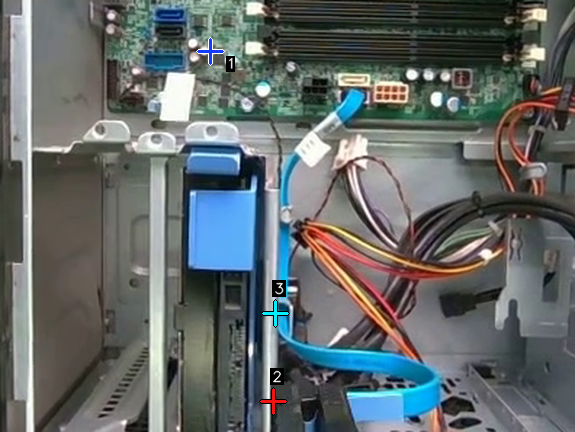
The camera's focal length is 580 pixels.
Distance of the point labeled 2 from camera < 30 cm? yes
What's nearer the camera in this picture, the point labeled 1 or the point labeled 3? the point labeled 3
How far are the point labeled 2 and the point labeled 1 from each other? around 22.1 cm
